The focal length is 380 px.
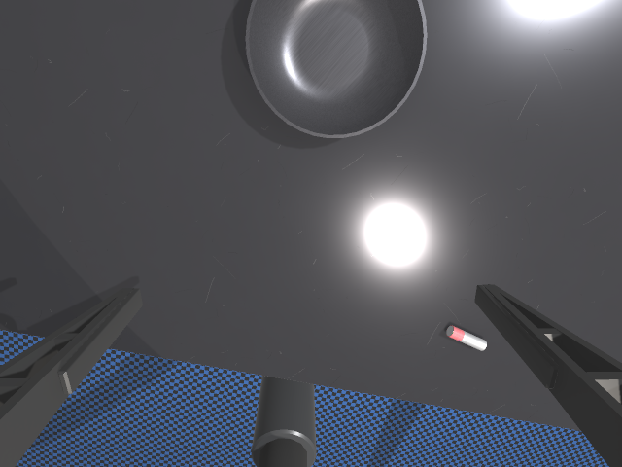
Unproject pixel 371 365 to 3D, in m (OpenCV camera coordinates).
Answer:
(0.079, 0.172, 0.493)

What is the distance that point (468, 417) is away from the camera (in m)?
1.51

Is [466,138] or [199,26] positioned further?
[466,138]

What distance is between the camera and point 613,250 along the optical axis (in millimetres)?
442

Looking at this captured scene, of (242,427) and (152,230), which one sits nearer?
(152,230)

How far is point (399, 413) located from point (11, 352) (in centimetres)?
147.2

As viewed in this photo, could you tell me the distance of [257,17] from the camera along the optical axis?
12.86 inches

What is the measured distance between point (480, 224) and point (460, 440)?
4.849ft

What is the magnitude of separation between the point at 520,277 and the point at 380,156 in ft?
0.75

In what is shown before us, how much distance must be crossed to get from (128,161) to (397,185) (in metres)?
0.29

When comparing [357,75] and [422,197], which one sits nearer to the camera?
[357,75]

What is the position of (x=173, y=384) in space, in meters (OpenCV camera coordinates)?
(-0.521, 0.572, 1.434)

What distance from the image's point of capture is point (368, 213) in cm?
42.2

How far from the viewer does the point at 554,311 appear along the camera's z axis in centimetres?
47.0

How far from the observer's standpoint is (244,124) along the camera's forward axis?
386 mm

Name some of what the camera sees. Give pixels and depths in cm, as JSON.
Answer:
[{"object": "battery", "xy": [466, 338], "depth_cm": 46.5}, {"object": "bowl", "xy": [335, 60], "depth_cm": 36.4}]

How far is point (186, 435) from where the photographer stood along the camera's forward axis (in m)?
1.52

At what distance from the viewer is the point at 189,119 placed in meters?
0.38
